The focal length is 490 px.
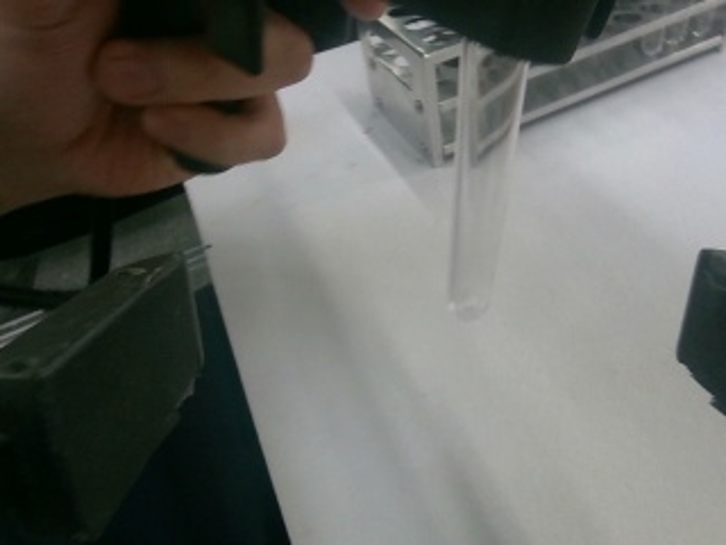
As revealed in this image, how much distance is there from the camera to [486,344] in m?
0.216

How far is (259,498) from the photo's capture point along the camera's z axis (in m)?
0.198

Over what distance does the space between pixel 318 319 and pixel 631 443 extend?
0.479ft

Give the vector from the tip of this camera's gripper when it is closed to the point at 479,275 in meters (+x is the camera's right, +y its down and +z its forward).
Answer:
(0.038, -0.005, 0.120)

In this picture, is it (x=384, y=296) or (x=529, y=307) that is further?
(x=384, y=296)

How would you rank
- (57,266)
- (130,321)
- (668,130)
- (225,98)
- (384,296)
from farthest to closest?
(57,266)
(668,130)
(384,296)
(225,98)
(130,321)

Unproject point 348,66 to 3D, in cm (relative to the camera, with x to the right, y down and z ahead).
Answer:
(-1.2, -17.8, 42.9)

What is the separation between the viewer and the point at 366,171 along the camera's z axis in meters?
0.321

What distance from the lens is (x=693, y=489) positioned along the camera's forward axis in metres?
0.160

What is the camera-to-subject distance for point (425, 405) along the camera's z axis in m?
0.203

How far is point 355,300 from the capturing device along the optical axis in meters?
0.249

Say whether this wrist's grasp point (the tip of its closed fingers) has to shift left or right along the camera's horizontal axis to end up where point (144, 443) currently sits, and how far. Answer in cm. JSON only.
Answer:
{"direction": "left", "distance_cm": 5.0}

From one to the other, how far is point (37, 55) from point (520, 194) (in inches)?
8.87

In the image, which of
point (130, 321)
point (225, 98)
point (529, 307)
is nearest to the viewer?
point (130, 321)

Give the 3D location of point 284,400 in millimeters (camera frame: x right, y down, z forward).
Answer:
(-34, 56, 219)

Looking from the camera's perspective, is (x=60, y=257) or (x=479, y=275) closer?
(x=479, y=275)

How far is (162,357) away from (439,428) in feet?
0.458

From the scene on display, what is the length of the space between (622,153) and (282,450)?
0.251 meters

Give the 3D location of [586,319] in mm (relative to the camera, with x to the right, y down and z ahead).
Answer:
(100, 21, 213)

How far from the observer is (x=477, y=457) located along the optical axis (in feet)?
0.602

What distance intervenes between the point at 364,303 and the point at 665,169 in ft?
0.618

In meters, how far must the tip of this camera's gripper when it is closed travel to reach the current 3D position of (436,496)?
0.100

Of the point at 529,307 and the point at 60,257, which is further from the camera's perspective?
the point at 60,257

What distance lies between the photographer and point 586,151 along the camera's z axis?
292mm

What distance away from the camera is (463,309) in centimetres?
23.1

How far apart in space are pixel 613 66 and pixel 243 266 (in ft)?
0.888

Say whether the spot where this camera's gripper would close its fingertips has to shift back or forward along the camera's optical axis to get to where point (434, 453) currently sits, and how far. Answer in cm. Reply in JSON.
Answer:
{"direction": "forward", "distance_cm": 7.7}
